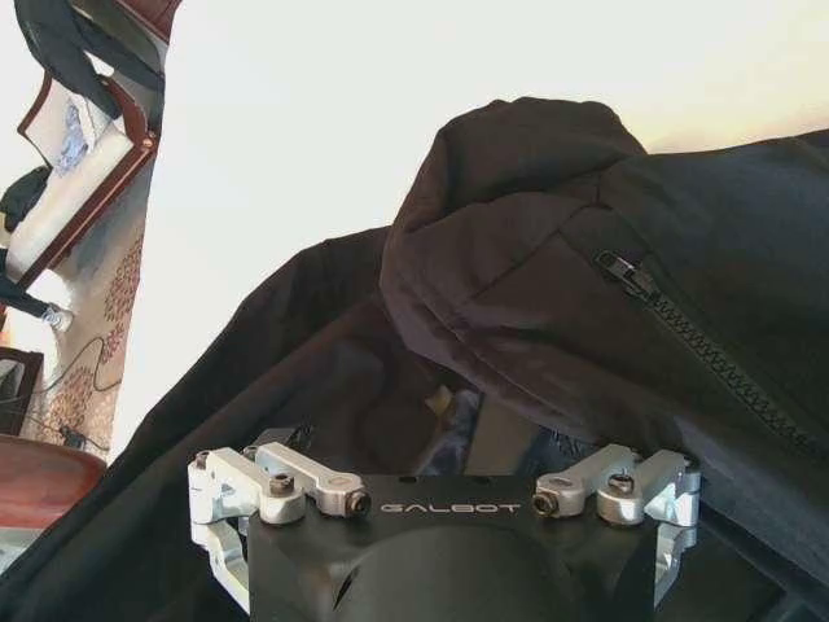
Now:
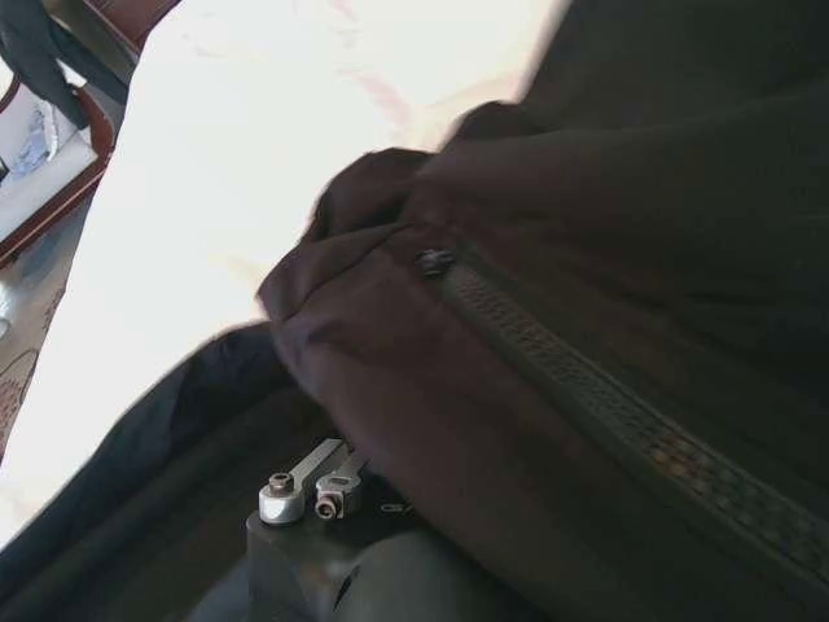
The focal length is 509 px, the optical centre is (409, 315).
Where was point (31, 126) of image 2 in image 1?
[68, 121]
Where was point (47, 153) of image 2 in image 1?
[86, 146]
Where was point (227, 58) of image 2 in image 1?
[262, 28]
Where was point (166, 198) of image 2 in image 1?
[227, 176]
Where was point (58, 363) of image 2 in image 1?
[150, 344]
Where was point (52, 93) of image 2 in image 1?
[84, 86]
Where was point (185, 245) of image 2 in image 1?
[257, 220]
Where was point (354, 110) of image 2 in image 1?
[413, 65]
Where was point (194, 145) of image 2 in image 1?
[246, 120]
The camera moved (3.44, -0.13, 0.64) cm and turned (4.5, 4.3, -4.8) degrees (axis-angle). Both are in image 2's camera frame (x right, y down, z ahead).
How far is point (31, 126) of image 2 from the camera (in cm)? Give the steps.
In image 1: (68, 121)
Lens distortion: small
Without the rotation = (68, 121) rotated by (-4.5, -4.3, 4.8) degrees = (38, 127)
Parallax in x = 38 − 31 = 7 px, too small to triangulate
Depth by eye ≈ 271.4 cm
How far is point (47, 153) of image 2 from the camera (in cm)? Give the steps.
In image 1: (86, 146)
Lens distortion: small
Without the rotation = (86, 146) rotated by (-4.5, -4.3, 4.8) degrees = (53, 154)
Parallax in x = 53 − 47 = 6 px, too small to triangulate
Depth by eye ≈ 255.4 cm
